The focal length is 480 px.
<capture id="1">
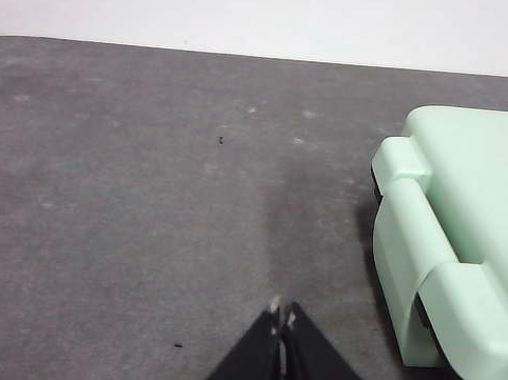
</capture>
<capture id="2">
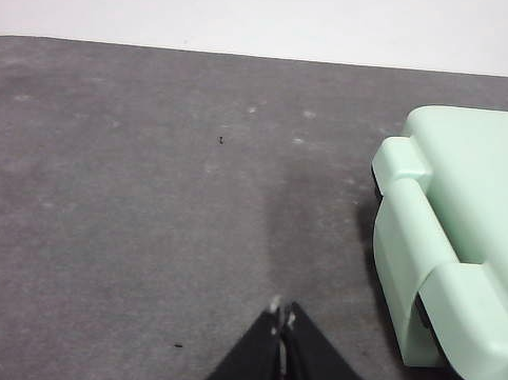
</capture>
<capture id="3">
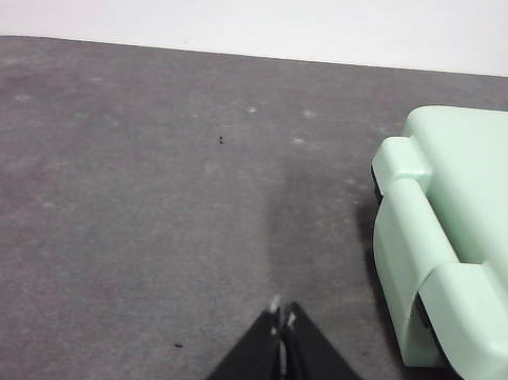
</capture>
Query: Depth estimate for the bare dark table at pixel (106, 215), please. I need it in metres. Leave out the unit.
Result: 0.344
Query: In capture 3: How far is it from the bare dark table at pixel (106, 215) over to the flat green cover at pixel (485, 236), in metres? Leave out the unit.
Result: 0.246
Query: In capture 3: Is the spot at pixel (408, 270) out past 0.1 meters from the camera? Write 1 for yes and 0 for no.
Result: 1
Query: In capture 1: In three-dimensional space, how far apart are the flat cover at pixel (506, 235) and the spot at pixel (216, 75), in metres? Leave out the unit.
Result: 0.468
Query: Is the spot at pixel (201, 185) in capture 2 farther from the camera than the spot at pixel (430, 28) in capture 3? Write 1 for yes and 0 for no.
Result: 0
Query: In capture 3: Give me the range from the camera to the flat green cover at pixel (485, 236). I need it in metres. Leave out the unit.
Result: 0.210
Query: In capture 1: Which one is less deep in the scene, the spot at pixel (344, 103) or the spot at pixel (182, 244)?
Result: spot at pixel (182, 244)
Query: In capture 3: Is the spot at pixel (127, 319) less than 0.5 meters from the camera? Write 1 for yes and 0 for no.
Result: 1
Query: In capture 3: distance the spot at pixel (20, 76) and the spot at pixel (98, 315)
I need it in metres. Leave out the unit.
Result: 0.397
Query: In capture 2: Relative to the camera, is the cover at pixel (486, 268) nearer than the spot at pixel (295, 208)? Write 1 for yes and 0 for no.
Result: 1
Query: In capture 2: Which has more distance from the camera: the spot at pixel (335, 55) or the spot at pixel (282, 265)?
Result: spot at pixel (335, 55)
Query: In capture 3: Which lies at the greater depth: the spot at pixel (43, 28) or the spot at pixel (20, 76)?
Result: spot at pixel (43, 28)
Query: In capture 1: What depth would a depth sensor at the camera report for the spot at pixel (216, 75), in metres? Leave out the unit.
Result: 0.615
